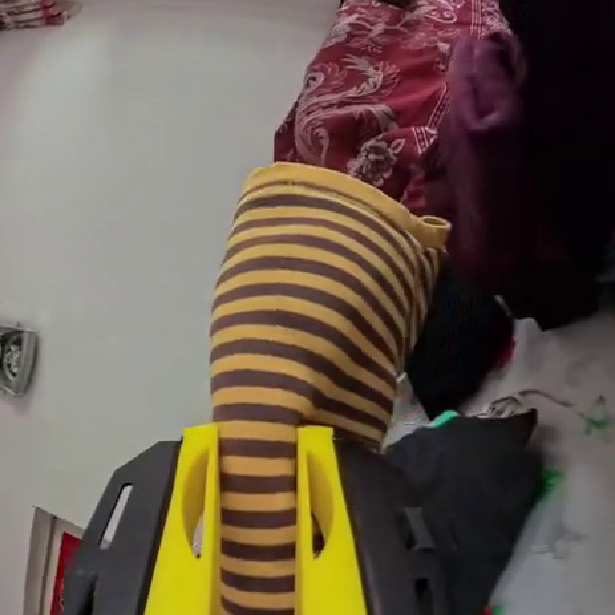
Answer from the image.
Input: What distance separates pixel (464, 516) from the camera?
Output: 0.366 m.
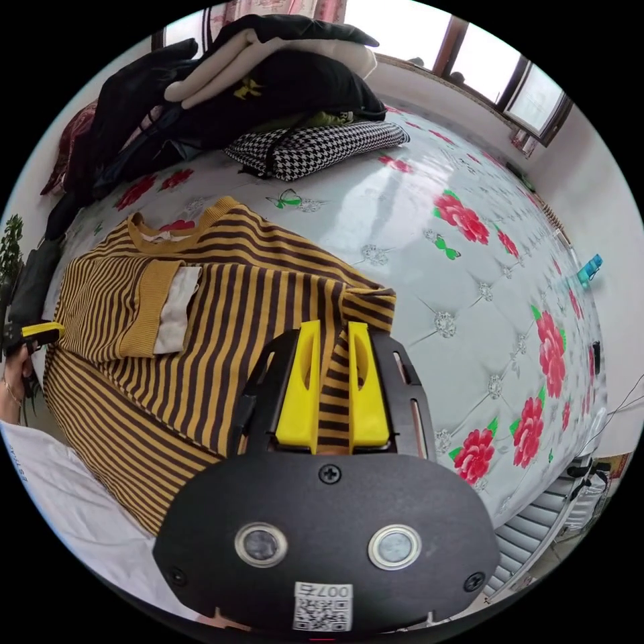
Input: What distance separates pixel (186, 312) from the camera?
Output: 0.120 m.
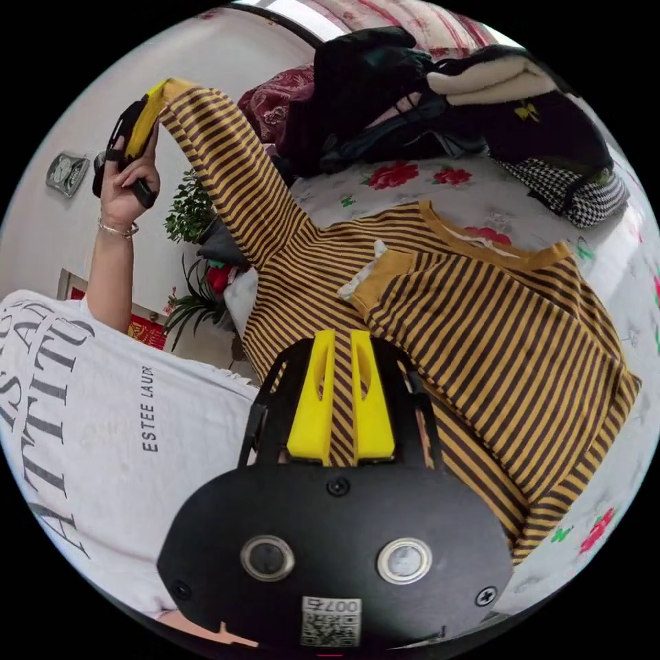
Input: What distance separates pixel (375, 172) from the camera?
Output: 0.345 m.
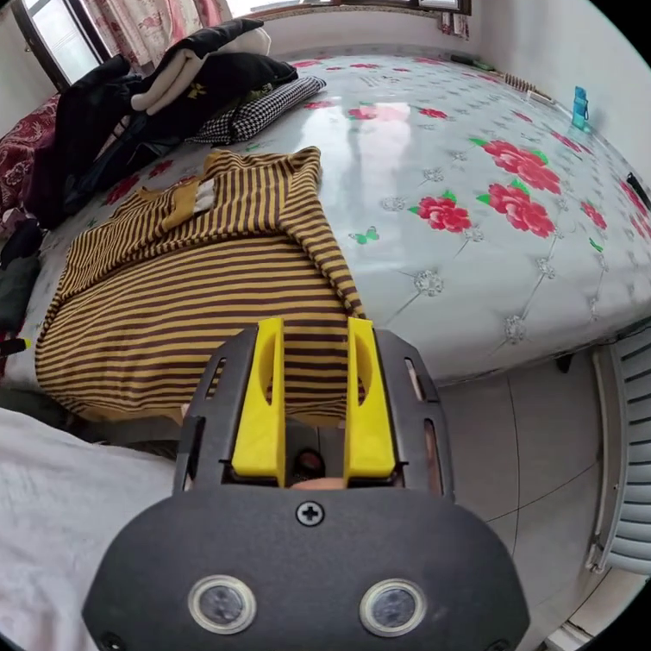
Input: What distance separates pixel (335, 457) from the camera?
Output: 0.707 m.
